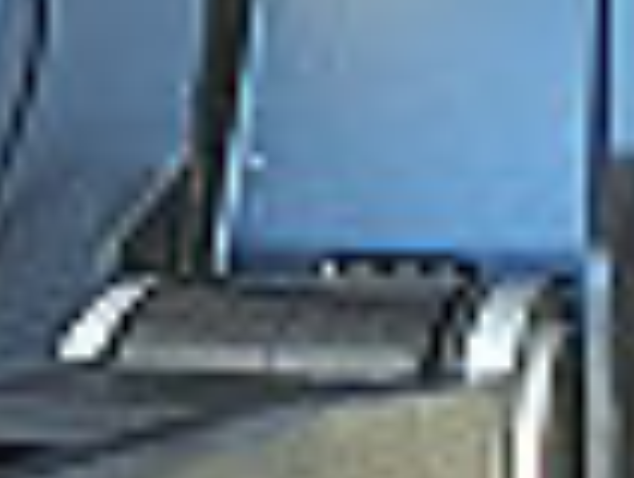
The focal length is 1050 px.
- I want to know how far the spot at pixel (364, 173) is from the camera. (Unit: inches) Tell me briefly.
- The depth of the spot at pixel (364, 173) is 18.3 inches.
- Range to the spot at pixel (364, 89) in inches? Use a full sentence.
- The distance between the lens and the spot at pixel (364, 89) is 18.4 inches.
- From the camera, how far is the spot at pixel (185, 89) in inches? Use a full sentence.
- The spot at pixel (185, 89) lies at roughly 19.4 inches from the camera.
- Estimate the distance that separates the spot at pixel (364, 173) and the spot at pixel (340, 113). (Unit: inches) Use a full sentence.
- As the crow flies, the spot at pixel (364, 173) to the spot at pixel (340, 113) is 1.2 inches.
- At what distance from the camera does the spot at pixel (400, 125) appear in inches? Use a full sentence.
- The spot at pixel (400, 125) is at a depth of 18.0 inches.
